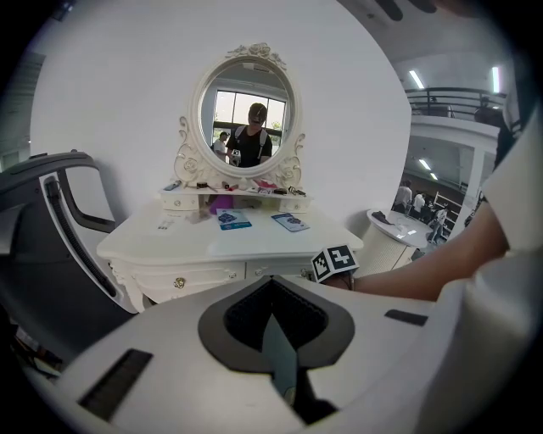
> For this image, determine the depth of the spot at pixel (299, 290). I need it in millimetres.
77
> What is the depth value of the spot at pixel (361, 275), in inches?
35.5
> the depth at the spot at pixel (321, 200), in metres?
0.828
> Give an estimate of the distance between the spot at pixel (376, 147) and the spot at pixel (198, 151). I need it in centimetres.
123.3
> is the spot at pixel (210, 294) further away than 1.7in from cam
Yes.
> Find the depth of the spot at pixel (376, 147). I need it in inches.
30.9
